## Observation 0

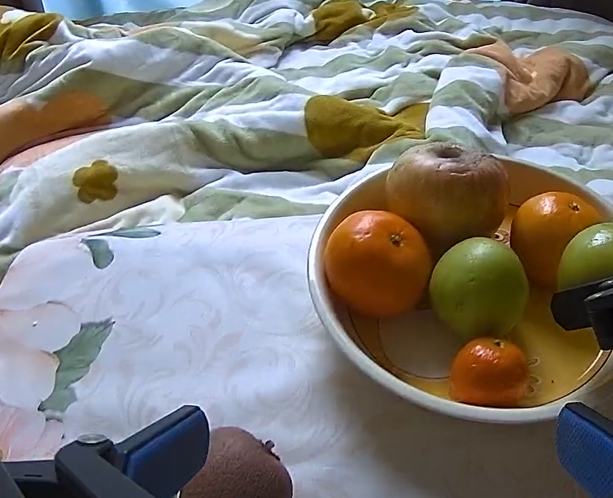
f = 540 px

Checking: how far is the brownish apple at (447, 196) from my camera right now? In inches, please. The camera is separated from the brownish apple at (447, 196) by 11.0 in.
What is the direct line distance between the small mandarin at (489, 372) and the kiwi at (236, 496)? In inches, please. The straight-line distance between the small mandarin at (489, 372) and the kiwi at (236, 496) is 4.7 in.
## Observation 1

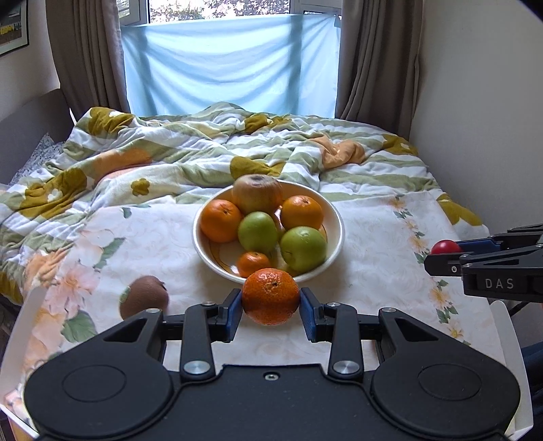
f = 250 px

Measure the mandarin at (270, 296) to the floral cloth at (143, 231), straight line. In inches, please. In the real scene, the mandarin at (270, 296) and the floral cloth at (143, 231) are separated by 11.9 in, point to point.
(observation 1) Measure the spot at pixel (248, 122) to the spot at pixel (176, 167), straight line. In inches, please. A straight line from the spot at pixel (248, 122) to the spot at pixel (176, 167) would be 19.2 in long.
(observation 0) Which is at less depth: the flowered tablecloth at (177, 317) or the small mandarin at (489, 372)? Out of the flowered tablecloth at (177, 317) and the small mandarin at (489, 372), closest to the camera is the small mandarin.
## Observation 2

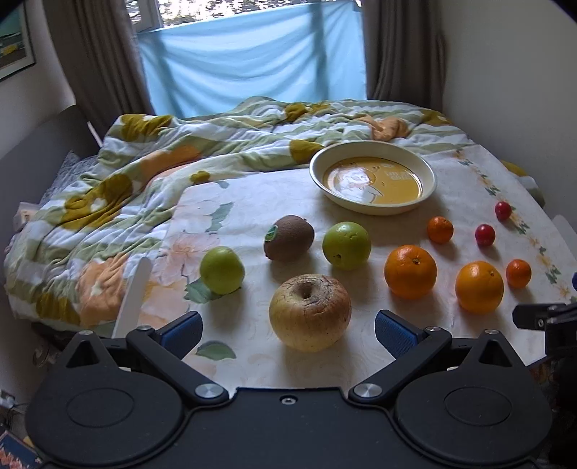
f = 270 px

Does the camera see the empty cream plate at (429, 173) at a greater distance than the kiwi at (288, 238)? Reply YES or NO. YES.
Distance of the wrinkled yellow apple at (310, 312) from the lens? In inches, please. Along the camera's viewing axis, the wrinkled yellow apple at (310, 312) is 8.0 in out.
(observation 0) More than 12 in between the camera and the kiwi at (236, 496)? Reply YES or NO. NO.
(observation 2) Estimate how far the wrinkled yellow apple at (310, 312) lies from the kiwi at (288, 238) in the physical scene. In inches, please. In the real scene, the kiwi at (288, 238) and the wrinkled yellow apple at (310, 312) are separated by 4.4 in, point to point.
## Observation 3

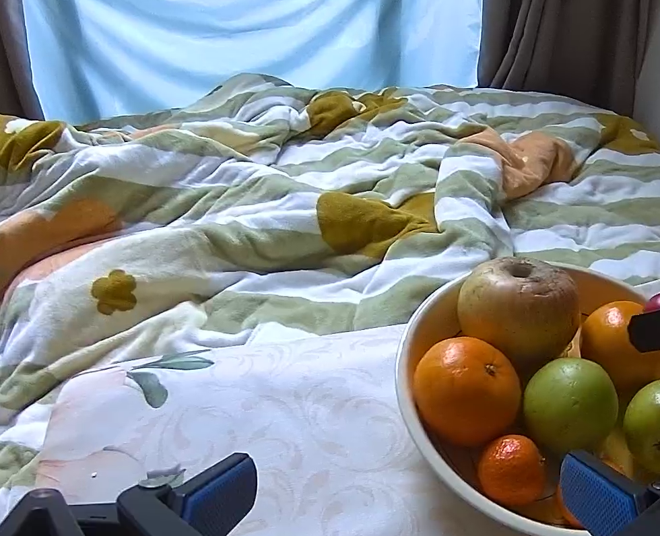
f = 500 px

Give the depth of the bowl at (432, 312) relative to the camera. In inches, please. In this image, the depth of the bowl at (432, 312) is roughly 11.3 in.
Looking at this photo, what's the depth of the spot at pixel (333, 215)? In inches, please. Looking through the camera, the spot at pixel (333, 215) is about 26.9 in away.
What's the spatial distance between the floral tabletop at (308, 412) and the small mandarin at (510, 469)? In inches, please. In the real scene, the floral tabletop at (308, 412) and the small mandarin at (510, 469) are separated by 4.8 in, point to point.
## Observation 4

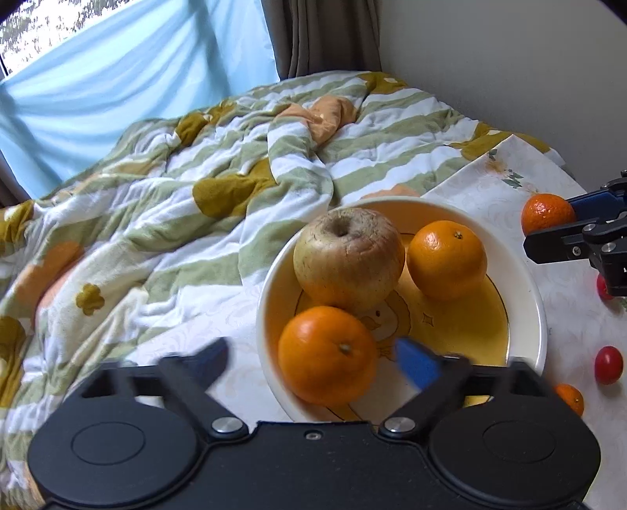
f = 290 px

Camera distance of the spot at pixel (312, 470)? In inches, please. In this image, the depth of the spot at pixel (312, 470) is roughly 1.9 in.
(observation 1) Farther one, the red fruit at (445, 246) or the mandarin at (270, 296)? Of the red fruit at (445, 246) and the mandarin at (270, 296), the more distant from the viewpoint is the red fruit.
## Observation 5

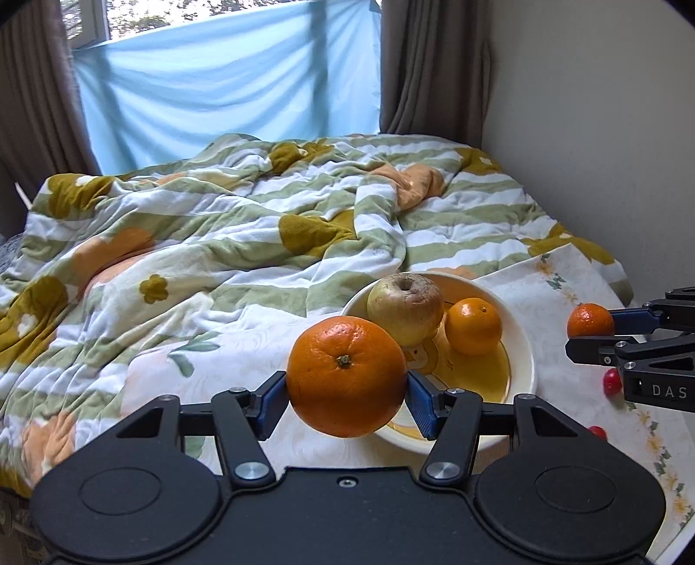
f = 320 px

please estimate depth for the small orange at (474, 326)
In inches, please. The z-distance from the camera to the small orange at (474, 326) is 11.0 in.
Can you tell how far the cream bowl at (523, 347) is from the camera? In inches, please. The camera is separated from the cream bowl at (523, 347) by 11.2 in.
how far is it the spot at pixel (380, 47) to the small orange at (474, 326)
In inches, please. The distance separating the spot at pixel (380, 47) and the small orange at (474, 326) is roughly 50.3 in.
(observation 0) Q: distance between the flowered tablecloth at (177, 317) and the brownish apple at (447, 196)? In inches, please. The estimated distance from the brownish apple at (447, 196) to the flowered tablecloth at (177, 317) is 6.6 in.
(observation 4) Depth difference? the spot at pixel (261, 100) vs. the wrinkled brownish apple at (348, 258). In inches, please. The front-to-back separation from the wrinkled brownish apple at (348, 258) back to the spot at pixel (261, 100) is 25.4 in.
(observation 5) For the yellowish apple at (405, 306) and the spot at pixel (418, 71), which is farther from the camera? Between the yellowish apple at (405, 306) and the spot at pixel (418, 71), the greater distance from the camera belongs to the spot at pixel (418, 71).
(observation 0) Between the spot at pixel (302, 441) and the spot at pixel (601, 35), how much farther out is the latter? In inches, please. The spot at pixel (601, 35) is farther from the camera than the spot at pixel (302, 441) by 28.2 in.
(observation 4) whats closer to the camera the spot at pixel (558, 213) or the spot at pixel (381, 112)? Looking at the spot at pixel (558, 213) and the spot at pixel (381, 112), what sits nearer the lens is the spot at pixel (558, 213).
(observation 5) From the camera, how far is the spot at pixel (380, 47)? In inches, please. The spot at pixel (380, 47) appears at a camera distance of 39.3 in.
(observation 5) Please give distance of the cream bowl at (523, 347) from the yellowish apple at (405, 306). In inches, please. The straight-line distance between the cream bowl at (523, 347) and the yellowish apple at (405, 306) is 5.2 in.
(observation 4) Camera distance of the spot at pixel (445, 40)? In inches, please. The camera is separated from the spot at pixel (445, 40) by 26.3 in.
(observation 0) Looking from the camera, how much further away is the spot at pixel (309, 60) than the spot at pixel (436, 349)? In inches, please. The spot at pixel (309, 60) is farther from the camera than the spot at pixel (436, 349) by 27.3 in.
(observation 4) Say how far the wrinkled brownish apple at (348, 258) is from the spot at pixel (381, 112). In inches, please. The distance separating the wrinkled brownish apple at (348, 258) and the spot at pixel (381, 112) is roughly 28.1 in.
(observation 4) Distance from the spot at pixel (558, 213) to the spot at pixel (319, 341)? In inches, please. Between the spot at pixel (319, 341) and the spot at pixel (558, 213), the distance is 5.9 in.
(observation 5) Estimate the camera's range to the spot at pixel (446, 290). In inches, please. The scene depth at the spot at pixel (446, 290) is 13.5 in.
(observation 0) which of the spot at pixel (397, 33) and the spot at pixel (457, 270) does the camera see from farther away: Of the pair the spot at pixel (397, 33) and the spot at pixel (457, 270), the one farther out is the spot at pixel (397, 33).
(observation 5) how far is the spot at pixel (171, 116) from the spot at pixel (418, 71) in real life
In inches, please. The real-world distance between the spot at pixel (418, 71) and the spot at pixel (171, 116) is approximately 40.4 in.
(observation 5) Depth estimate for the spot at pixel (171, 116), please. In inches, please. The scene depth at the spot at pixel (171, 116) is 41.0 in.
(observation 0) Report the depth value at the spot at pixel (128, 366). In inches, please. Seen from the camera, the spot at pixel (128, 366) lies at a depth of 11.4 in.
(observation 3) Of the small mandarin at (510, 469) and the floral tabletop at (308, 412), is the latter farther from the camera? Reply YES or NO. YES.
